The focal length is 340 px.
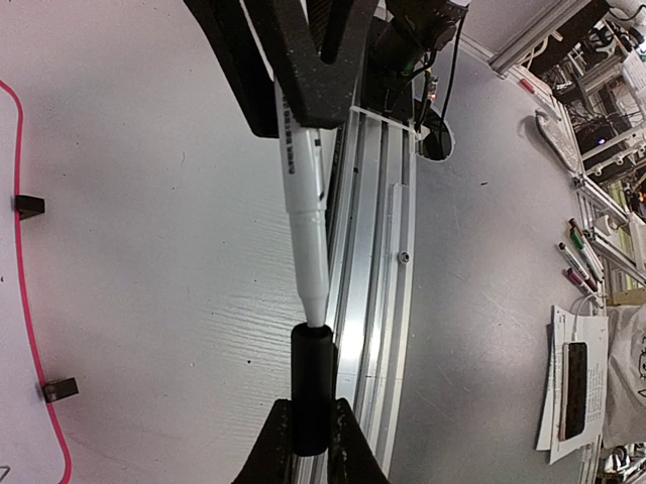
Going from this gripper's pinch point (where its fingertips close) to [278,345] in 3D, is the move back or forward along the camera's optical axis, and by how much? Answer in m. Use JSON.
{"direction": "forward", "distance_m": 0.195}

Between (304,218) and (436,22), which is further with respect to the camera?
(436,22)

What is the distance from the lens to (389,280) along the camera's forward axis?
0.331m

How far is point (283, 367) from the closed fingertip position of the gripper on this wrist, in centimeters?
20.2

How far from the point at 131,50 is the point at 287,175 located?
0.373 m

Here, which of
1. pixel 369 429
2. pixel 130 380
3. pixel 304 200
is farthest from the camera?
pixel 369 429

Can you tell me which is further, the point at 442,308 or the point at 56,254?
the point at 442,308

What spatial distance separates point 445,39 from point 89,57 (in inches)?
16.08

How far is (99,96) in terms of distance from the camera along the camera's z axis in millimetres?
291

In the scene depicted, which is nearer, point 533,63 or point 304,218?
point 304,218

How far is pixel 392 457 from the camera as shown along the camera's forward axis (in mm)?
279

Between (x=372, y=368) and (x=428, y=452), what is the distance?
118 mm

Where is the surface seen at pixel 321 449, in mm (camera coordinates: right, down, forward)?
(2, 59, 83)

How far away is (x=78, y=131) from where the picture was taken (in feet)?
0.898

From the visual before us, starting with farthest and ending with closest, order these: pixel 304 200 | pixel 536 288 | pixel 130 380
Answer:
pixel 536 288 > pixel 130 380 > pixel 304 200

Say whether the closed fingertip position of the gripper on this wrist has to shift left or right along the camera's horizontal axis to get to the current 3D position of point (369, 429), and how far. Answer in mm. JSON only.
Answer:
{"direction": "right", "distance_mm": 51}

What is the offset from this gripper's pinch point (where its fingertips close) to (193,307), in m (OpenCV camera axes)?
(-0.101, 0.007, 0.178)

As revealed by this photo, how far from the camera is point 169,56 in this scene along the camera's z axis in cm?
33.4

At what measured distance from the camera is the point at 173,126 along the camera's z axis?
0.312 m

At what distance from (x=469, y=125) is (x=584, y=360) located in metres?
0.417

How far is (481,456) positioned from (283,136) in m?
0.416

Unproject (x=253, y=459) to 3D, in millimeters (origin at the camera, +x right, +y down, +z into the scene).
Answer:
(-13, 47, 62)

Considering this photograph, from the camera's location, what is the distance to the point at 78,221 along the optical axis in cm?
25.4

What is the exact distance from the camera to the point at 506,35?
51.1cm

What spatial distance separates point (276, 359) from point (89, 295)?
170 millimetres

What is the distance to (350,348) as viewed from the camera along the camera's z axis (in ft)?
0.982

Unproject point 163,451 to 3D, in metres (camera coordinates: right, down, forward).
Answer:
(-0.124, 0.176, 0.225)
